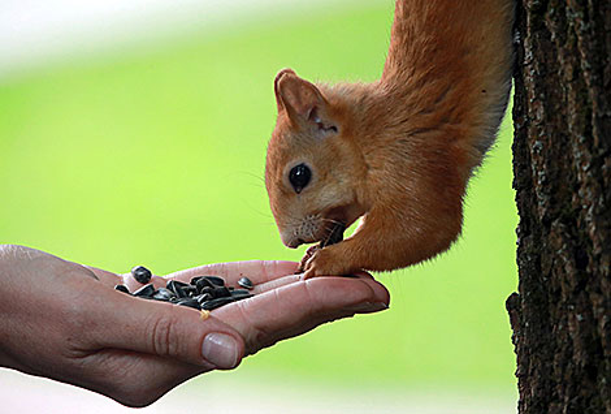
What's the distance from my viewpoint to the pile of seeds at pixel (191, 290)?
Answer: Roughly 19 in.
